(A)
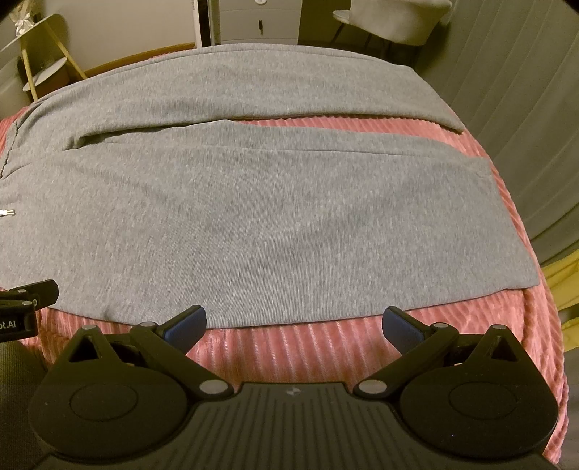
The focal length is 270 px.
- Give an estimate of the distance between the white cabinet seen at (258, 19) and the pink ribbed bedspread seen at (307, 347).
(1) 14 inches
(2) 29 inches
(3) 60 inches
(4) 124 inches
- (3)
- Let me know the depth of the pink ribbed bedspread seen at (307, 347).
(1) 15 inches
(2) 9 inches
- (2)
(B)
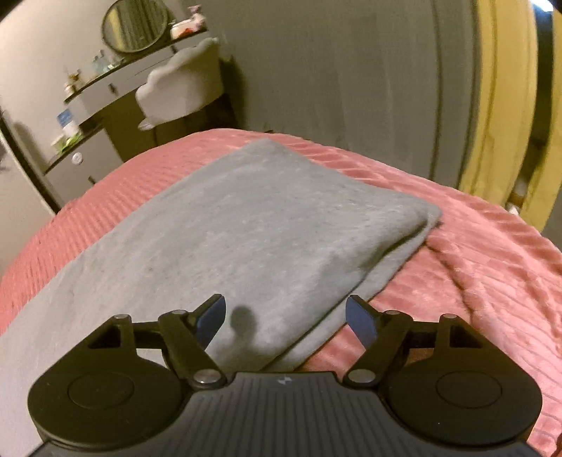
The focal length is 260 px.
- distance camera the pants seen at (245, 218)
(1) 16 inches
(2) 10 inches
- (2)
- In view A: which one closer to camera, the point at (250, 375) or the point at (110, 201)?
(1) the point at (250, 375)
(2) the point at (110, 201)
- (1)
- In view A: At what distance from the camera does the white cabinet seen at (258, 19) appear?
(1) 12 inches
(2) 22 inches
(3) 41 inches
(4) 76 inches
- (3)
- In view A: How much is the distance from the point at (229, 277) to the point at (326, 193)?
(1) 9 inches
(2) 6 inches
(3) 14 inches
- (2)
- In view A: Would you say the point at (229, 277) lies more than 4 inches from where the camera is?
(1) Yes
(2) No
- (1)
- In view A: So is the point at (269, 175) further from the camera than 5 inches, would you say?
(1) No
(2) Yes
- (2)
